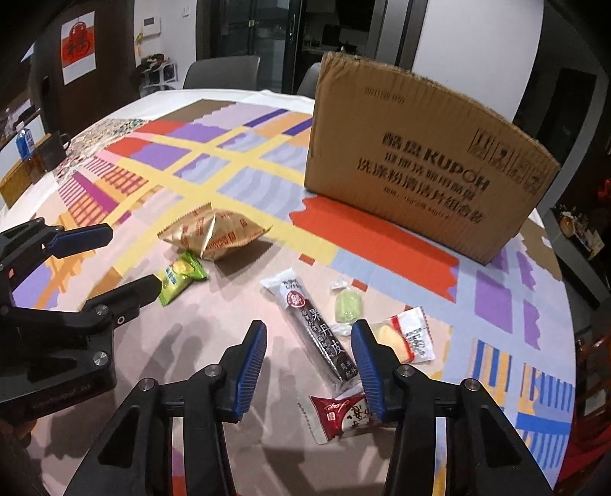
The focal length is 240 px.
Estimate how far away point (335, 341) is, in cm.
14.9
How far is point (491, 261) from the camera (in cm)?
23.1
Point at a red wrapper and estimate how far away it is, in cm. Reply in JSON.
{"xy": [329, 417], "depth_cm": 11.7}
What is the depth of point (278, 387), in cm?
14.0
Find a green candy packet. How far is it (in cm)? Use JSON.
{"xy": [183, 271], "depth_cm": 17.1}
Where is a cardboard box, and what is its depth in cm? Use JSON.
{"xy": [404, 148], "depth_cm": 17.4}
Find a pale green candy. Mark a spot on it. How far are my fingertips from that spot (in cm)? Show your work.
Where the fingertips would meet: pixel (310, 327), depth ≈ 12.9 cm
Pale green candy: pixel (348, 303), depth ≈ 17.2 cm
Ahead = object depth − fingertip depth = 17.2 − 12.9 = 4.3 cm
Right of the fingertips ≈ 2.8 cm
Down from the fingertips ≈ -0.6 cm
Distance = √(ahead² + right² + down²) = √(4.3² + 2.8² + (-0.6)²) = 5.2 cm
